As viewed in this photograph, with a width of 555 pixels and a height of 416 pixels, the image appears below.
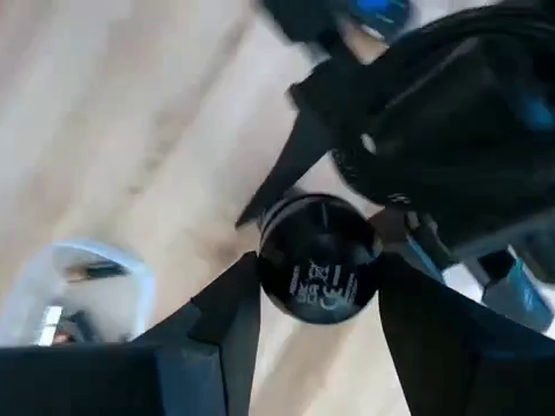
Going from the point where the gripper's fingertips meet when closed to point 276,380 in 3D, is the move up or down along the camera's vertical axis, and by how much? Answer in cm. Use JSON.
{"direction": "down", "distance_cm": 12.6}

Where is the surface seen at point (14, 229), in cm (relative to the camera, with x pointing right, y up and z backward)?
(-21.4, -1.7, -31.1)

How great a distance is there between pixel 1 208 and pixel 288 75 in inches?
10.32

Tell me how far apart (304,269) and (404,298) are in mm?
26

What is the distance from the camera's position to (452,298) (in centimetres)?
7.5

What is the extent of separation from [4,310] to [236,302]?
0.312 meters

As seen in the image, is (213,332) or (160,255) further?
(160,255)

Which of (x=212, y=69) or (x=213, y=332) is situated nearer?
(x=213, y=332)

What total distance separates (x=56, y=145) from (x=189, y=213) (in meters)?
0.124

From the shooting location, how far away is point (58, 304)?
0.993 feet

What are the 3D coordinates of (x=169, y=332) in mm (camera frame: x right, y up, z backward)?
(-18, -21, -64)

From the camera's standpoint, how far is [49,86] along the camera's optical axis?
0.320 metres

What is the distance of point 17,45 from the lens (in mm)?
321

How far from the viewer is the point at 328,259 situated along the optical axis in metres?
0.097

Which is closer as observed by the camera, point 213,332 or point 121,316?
point 213,332

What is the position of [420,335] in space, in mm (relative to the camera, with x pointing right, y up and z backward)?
(29, -26, -76)

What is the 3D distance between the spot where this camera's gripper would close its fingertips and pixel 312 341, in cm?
22.8

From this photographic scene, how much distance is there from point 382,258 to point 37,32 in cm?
35.9

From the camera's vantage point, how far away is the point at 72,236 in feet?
1.026

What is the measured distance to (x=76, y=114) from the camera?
32.0 cm

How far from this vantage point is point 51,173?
12.44 inches

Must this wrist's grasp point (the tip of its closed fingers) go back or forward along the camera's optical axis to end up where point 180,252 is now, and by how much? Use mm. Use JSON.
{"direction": "forward", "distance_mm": 207}

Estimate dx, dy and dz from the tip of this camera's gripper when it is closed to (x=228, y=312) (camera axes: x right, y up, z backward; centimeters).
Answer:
(-2.4, -0.1, 3.8)

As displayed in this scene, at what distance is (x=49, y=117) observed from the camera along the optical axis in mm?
319

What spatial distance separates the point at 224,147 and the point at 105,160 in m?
0.100
